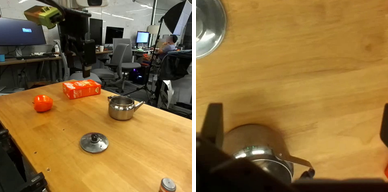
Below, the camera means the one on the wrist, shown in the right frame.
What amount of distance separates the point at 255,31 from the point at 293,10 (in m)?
0.053

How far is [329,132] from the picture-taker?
1.609 feet

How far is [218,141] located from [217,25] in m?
0.240

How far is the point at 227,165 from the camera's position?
0.092 meters

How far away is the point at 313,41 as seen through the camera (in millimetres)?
397

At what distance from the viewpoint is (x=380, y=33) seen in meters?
0.419

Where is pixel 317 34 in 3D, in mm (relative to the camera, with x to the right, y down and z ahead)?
(33, -81, 393)

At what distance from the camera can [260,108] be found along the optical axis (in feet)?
1.411

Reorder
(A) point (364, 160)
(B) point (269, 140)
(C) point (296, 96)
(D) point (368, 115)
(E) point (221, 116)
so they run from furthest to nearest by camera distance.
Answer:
(A) point (364, 160) > (D) point (368, 115) > (C) point (296, 96) > (B) point (269, 140) > (E) point (221, 116)

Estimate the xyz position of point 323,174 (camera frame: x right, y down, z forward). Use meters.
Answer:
(0.054, 0.135, 0.539)

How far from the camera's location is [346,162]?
539 mm

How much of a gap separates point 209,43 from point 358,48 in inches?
7.98

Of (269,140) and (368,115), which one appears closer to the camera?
(269,140)

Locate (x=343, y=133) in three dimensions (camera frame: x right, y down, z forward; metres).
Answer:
(0.080, 0.060, 0.500)

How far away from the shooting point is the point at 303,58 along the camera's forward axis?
40.5 cm

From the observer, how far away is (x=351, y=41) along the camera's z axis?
1.352 feet

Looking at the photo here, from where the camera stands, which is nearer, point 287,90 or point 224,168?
point 224,168

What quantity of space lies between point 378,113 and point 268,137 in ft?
0.621

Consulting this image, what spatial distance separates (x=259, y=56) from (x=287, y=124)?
124 mm

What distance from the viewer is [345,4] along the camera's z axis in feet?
1.250

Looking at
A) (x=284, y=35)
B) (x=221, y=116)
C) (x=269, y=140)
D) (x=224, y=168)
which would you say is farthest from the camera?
(x=269, y=140)

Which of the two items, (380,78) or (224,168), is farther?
(380,78)

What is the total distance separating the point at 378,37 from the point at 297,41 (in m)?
0.114
